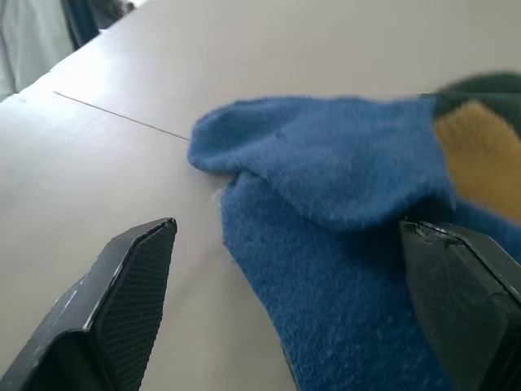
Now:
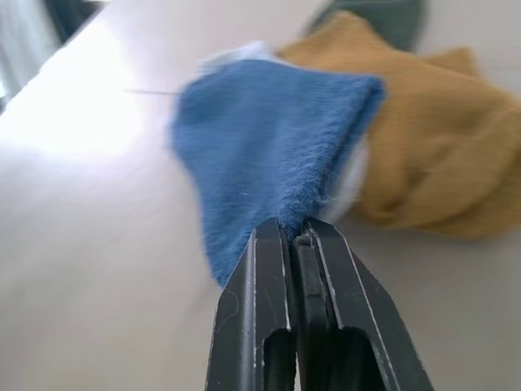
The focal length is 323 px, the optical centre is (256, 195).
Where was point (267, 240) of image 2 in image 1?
on the gripper
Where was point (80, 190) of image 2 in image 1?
[89, 247]
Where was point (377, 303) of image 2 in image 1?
on the gripper
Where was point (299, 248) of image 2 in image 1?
on the gripper
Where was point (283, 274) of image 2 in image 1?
on the gripper
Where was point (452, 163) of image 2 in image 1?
out of view
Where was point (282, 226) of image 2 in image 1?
on the gripper
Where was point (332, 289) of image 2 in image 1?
on the gripper
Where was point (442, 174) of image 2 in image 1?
out of view
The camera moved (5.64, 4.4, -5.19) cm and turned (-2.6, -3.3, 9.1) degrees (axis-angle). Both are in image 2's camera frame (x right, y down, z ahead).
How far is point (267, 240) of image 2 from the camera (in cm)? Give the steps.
In image 1: it moves with the camera, so can't triangulate
Estimated depth ~ 7.5 cm
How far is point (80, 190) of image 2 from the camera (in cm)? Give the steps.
In image 1: (89, 247)
Lens distortion: small
Without the rotation = (89, 247) rotated by (2.6, 3.3, -9.1) degrees = (122, 254)
Parallax in y = 254 - 190 = 64 px
Pixels from centre = 254 - 195 = 59 px
Depth = (focal length * move down - pixels from centre * move ahead) / parallax = (323 * 4.4 - 59 * (-5.19)) / 64 = (1421.2 - (-306.21)) / 64 = 1727.41 / 64 = 27.0 cm
